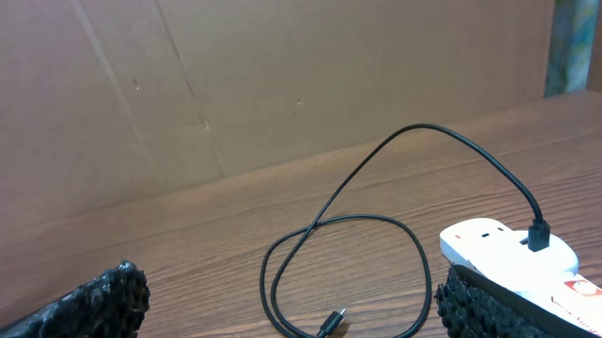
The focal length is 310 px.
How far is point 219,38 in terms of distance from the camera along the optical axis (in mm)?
552

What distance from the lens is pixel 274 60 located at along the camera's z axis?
1.865 ft

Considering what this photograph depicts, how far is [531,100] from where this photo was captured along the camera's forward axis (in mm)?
604

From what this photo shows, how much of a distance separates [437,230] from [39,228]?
802 mm

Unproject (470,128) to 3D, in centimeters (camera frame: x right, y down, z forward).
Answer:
(32.4, -7.4, 57.0)

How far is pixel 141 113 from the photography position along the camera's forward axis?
604mm

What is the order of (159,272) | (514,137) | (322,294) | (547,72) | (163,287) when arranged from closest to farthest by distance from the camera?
(322,294), (163,287), (159,272), (514,137), (547,72)

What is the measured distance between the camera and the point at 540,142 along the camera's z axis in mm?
467

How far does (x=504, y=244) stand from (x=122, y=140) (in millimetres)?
664

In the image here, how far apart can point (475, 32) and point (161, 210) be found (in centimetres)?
67.8

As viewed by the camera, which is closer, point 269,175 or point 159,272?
point 159,272

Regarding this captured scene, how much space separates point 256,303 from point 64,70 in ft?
1.866

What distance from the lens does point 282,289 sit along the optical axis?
338mm

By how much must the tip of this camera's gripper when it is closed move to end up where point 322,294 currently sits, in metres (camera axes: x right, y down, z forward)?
(0.025, 0.098, 0.224)

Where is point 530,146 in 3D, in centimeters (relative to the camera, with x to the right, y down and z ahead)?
(35.7, -3.2, 46.3)

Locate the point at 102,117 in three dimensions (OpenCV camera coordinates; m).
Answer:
(-0.391, -0.100, 0.606)

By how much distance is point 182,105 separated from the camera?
0.599 metres

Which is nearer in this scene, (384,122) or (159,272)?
(159,272)

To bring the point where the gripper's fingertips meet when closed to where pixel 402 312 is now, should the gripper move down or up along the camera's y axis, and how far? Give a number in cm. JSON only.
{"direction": "down", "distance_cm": 9.8}

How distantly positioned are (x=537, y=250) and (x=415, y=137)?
1.258 feet

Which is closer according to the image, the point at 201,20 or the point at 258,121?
the point at 201,20

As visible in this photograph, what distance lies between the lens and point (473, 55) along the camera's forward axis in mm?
569

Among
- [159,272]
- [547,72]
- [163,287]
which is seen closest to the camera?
[163,287]

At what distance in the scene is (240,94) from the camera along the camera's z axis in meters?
0.592

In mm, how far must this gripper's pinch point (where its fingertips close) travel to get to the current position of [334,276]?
258

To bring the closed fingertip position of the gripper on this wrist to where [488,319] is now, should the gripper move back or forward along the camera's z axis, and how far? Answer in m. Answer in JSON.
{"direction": "back", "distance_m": 0.021}

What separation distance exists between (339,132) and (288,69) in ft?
0.528
